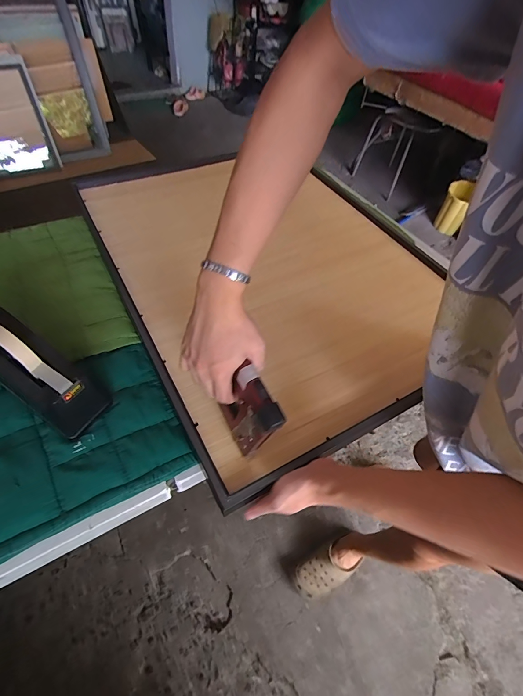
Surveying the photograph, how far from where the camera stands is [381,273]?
29.87 inches

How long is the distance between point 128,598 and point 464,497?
3.340 ft

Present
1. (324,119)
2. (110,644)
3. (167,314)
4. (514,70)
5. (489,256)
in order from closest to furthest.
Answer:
1. (514,70)
2. (489,256)
3. (324,119)
4. (167,314)
5. (110,644)

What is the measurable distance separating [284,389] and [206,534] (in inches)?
29.58

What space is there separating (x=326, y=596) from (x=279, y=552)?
0.562ft

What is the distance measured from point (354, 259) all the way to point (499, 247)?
527mm

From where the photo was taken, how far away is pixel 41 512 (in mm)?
425

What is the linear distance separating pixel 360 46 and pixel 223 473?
457 mm

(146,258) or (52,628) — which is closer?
(146,258)

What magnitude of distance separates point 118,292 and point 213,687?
0.989 m

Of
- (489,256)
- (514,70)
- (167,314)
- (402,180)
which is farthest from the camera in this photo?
(402,180)

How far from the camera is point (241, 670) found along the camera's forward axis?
0.898 metres

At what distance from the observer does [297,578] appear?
3.252ft

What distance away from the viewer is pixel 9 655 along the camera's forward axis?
33.78 inches

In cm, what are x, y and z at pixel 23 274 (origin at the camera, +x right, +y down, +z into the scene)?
(-46.8, -14.4, 68.8)

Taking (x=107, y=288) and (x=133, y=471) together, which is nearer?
(x=133, y=471)

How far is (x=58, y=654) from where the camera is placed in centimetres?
88.5

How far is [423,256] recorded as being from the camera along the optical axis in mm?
803

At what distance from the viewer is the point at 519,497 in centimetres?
28.6

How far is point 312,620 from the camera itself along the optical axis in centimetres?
97.1

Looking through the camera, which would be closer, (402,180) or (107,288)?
(107,288)

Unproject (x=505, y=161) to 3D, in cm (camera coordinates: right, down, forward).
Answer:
(15.5, -11.9, 22.3)

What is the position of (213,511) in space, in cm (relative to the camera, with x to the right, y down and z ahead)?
(-15.1, 51.2, 109.6)
